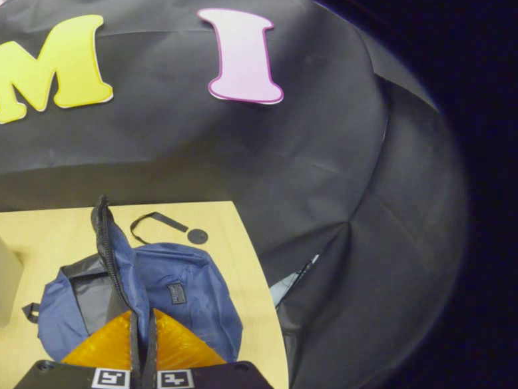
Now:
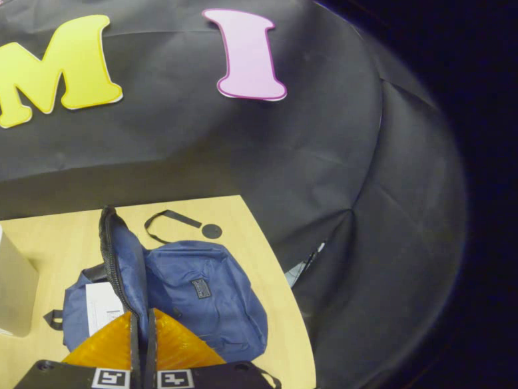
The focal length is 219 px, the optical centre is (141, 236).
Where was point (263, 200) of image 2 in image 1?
[255, 208]
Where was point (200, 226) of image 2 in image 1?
[186, 231]
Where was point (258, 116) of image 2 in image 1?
[253, 120]
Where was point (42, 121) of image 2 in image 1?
[36, 118]
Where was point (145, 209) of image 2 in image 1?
[133, 210]
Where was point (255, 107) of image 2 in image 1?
[249, 110]
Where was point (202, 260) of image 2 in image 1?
[182, 265]
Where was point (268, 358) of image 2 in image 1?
hidden
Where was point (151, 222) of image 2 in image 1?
[137, 224]
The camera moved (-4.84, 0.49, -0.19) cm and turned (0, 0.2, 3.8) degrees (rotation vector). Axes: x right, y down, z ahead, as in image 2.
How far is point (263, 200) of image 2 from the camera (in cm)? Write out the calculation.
In image 1: (255, 208)
Lens distortion: too large to triangulate
Estimated depth ≈ 68.0 cm
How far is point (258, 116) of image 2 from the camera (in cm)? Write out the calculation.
In image 1: (253, 120)
Lens distortion: too large to triangulate
Estimated depth ≈ 44.2 cm
